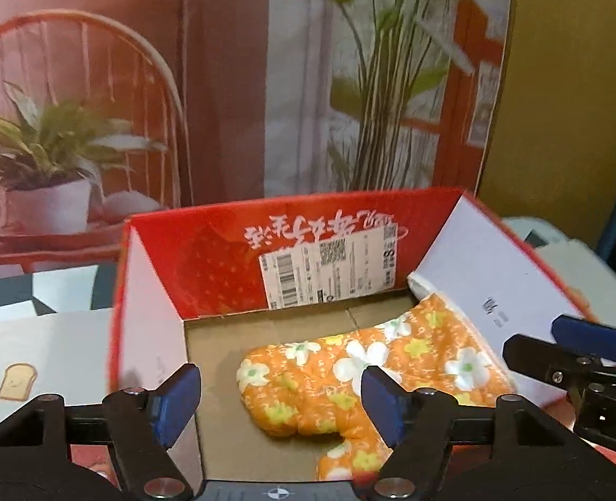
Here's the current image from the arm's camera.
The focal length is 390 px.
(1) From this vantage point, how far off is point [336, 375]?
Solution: About 29.4 centimeters.
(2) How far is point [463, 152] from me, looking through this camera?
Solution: About 61.7 centimeters.
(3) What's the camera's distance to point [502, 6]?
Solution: About 47.5 centimeters.
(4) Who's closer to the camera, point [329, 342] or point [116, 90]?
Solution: Point [329, 342].
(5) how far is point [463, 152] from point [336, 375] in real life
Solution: About 48.3 centimeters.
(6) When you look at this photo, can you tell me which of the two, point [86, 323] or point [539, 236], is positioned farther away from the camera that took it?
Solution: Point [539, 236].
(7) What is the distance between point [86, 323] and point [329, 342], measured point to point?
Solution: About 24.3 centimeters.
